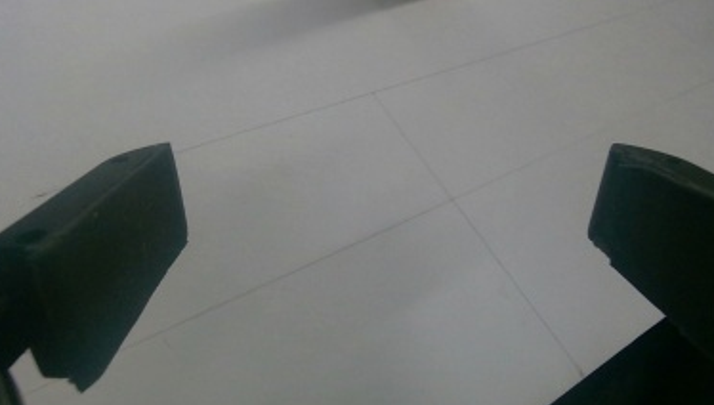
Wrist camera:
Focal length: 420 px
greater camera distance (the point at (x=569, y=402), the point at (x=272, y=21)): The point at (x=272, y=21)
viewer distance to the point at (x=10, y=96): 238 mm
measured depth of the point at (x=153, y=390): 169 mm
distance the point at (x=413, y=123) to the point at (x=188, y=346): 180 mm
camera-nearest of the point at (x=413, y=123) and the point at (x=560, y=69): The point at (x=413, y=123)
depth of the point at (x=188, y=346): 179 mm
